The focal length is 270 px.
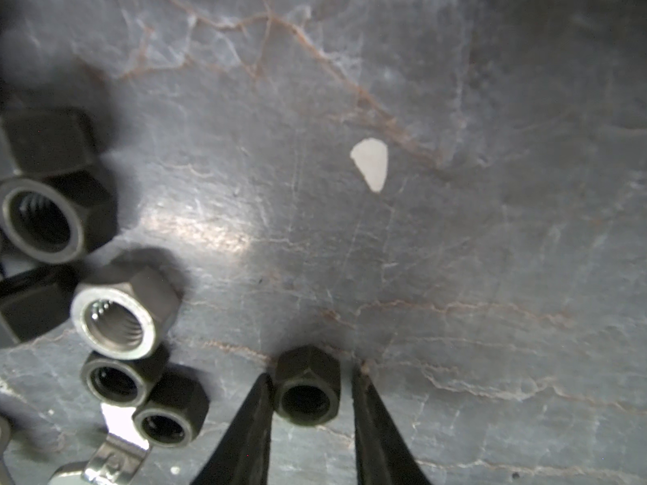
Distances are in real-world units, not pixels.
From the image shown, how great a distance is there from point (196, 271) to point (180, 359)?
3.5 centimetres

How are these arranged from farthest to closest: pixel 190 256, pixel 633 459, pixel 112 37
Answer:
pixel 633 459 → pixel 190 256 → pixel 112 37

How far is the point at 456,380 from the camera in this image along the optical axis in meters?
0.098

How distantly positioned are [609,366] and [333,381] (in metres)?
0.089

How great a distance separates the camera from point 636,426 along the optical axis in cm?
10.6

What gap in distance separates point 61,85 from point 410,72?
81 millimetres

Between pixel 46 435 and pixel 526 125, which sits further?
pixel 46 435

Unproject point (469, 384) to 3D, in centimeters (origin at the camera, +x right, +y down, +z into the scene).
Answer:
(5.0, 4.5, 9.8)

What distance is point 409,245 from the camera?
7.7 cm

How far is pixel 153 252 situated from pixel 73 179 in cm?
2.5

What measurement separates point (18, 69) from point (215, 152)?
0.156ft

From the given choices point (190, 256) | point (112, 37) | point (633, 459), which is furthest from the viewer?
point (633, 459)

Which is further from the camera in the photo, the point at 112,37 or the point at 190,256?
the point at 190,256

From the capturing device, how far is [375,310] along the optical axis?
8.6 centimetres

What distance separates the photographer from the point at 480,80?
0.061m

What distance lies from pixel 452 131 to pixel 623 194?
4.7cm

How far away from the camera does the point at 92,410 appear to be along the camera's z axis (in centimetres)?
10.7

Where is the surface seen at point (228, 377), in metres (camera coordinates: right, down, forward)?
(-0.034, 0.045, 0.098)

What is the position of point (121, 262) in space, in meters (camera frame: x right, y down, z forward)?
(-0.061, 0.005, 0.080)

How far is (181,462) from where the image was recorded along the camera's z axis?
119 millimetres

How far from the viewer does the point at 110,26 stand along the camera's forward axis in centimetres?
5.7

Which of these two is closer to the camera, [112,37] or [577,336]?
[112,37]

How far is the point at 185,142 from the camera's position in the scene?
0.066 meters
